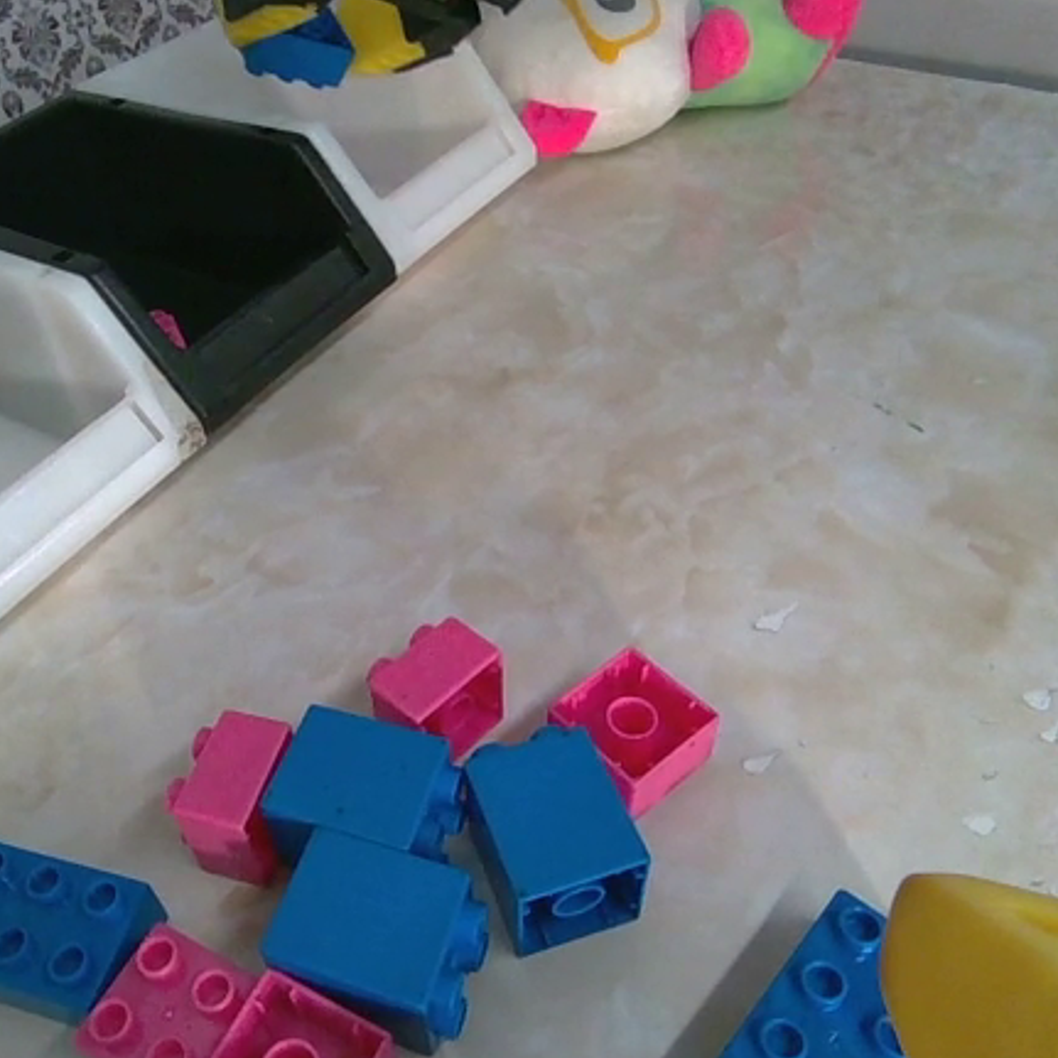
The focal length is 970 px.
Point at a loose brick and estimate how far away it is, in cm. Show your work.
Position in the image: (386, 880)
Opposite edges: (287, 884), (467, 974)
Apparent span = √((467 - 287)² + (974 - 884)²) = 201 px
Physical span ≈ 4.4 cm
Depth = focal length · physical span / apparent span = 970 · 4.4 / 201 = 21.2 cm
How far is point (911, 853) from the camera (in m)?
0.24
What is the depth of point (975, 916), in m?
0.08
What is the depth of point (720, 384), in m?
0.38
